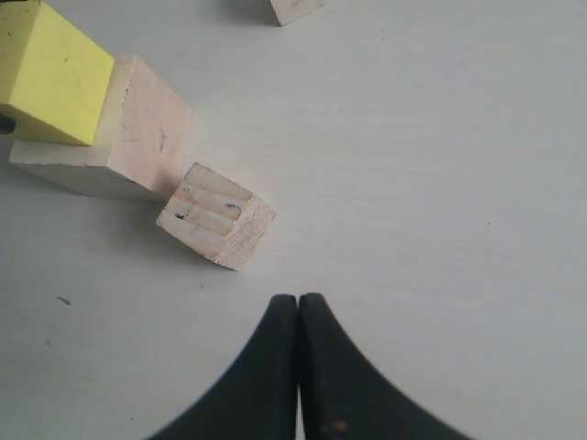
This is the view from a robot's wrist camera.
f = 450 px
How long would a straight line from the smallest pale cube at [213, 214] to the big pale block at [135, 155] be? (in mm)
70
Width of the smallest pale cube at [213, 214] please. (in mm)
65
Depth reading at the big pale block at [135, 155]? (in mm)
304
